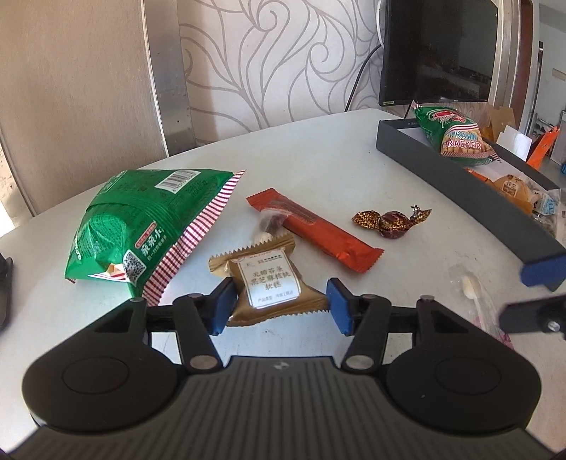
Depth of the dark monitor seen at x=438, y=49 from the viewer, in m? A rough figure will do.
0.57m
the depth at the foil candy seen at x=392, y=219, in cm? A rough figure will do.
21cm
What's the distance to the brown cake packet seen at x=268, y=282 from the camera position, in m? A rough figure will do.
0.14m
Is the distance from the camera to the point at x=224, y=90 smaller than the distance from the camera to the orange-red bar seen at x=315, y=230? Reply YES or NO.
NO
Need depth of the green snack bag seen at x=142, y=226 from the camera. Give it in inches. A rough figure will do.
5in
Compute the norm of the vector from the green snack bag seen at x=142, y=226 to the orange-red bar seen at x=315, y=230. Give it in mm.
124mm
